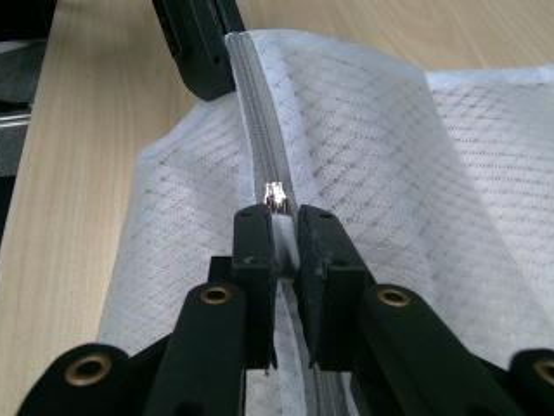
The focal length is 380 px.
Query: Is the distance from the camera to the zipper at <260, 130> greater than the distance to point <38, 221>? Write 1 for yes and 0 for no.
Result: 0
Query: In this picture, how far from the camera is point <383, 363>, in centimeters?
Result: Close to 5.8 centimeters.
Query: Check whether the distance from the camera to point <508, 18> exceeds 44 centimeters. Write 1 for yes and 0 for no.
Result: 0
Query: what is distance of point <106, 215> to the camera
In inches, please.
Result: The camera is 6.7 inches from point <106, 215>.
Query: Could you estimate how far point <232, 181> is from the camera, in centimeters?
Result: Roughly 14.1 centimeters.
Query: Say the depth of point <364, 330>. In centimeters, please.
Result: Looks like 6.6 centimeters.
